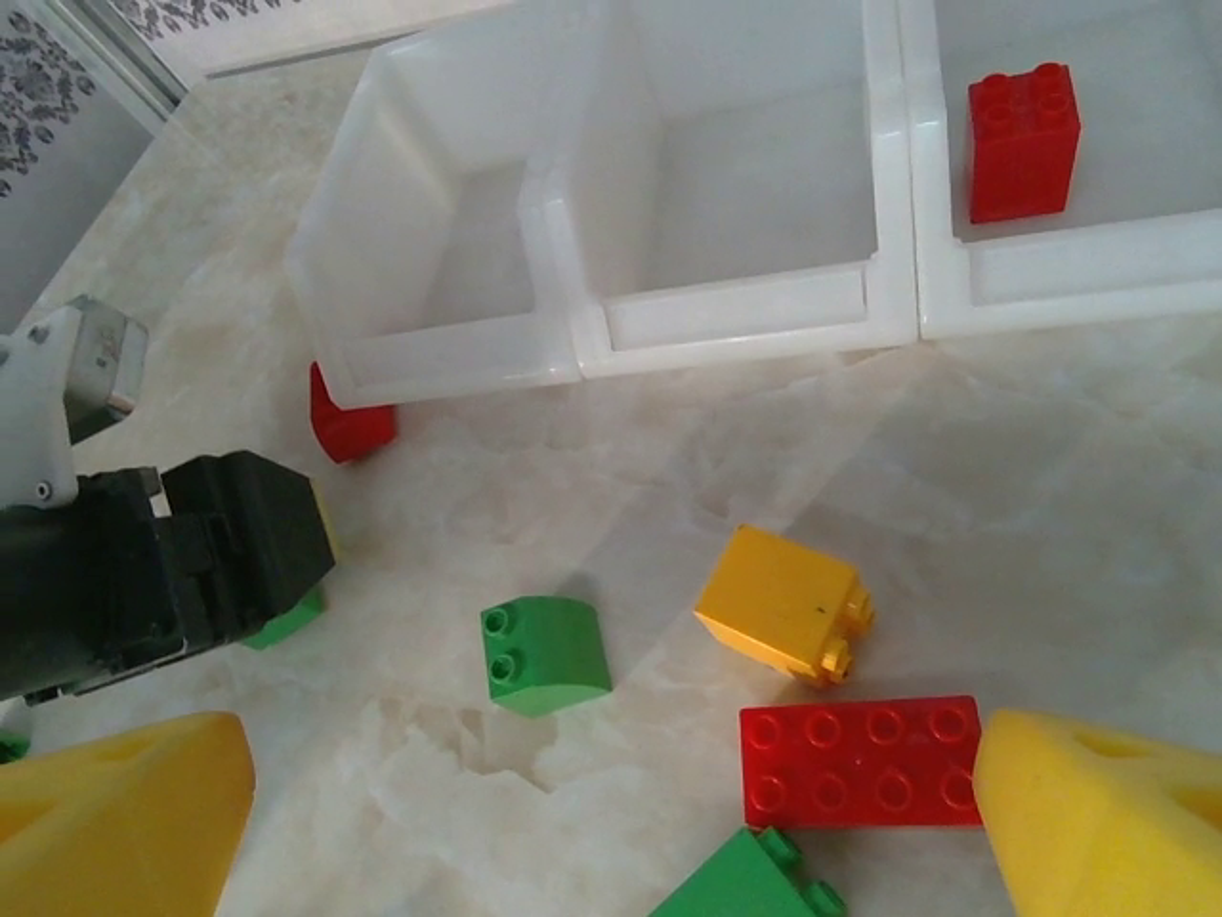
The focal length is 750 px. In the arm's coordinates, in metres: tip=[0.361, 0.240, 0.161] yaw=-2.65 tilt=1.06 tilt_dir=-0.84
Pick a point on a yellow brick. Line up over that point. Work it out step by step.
Yellow brick: at (787, 604)
Where the gripper would land: (800, 844)
Error right in the picture ≈ 0.006 m
Error up in the picture ≈ 0.060 m
Picture right, in the arm's axes = (cos(yaw), sin(yaw)) = (cos(-2.65), sin(-2.65)) = (-0.882, -0.472)
Picture up, in the arm's axes = (-sin(yaw), cos(yaw)) = (0.472, -0.882)
Move = error right × picture right + error up × picture up = 0.006 × (-0.882, -0.472) + 0.060 × (0.472, -0.882) = (0.023, -0.056) m
New position = tip + move = (0.361, 0.240) + (0.023, -0.056) = (0.384, 0.184) m
Length of the move = √(0.023² + (-0.056)²) = 0.061 m
Already lined up (within 0.02 m)? 0.061 ≥ 0.02, so no
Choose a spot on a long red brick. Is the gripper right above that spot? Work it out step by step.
Long red brick: at (863, 763)
Where the gripper would land: (800, 844)
Error right in the picture ≈ 0.019 m
Error up in the picture ≈ 0.018 m
Picture right, in the arm's axes = (cos(yaw), sin(yaw)) = (cos(-2.65), sin(-2.65)) = (-0.882, -0.472)
Picture up, in the arm's axes = (-sin(yaw), cos(yaw)) = (0.472, -0.882)
Move = error right × picture right + error up × picture up = 0.019 × (-0.882, -0.472) + 0.018 × (0.472, -0.882) = (-0.008, -0.025) m
New position = tip + move = (0.361, 0.240) + (-0.008, -0.025) = (0.353, 0.215) m
Length of the move = √((-0.008)² + (-0.025)²) = 0.026 m
Lined up (within 0.02 m)? 0.026 ≥ 0.02, so no
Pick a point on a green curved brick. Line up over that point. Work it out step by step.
Green curved brick: at (550, 656)
Where the gripper would land: (800, 844)
Error right in the picture ≈ -0.072 m
Error up in the picture ≈ 0.057 m
Picture right, in the arm's axes = (cos(yaw), sin(yaw)) = (cos(-2.65), sin(-2.65)) = (-0.882, -0.472)
Picture up, in the arm's axes = (-sin(yaw), cos(yaw)) = (0.472, -0.882)
Move = error right × picture right + error up × picture up = -0.072 × (-0.882, -0.472) + 0.057 × (0.472, -0.882) = (0.090, -0.016) m
New position = tip + move = (0.361, 0.240) + (0.090, -0.016) = (0.451, 0.224) m
Length of the move = √(0.090² + (-0.016)²) = 0.091 m
Already lined up (within 0.02 m)? 0.091 ≥ 0.02, so no
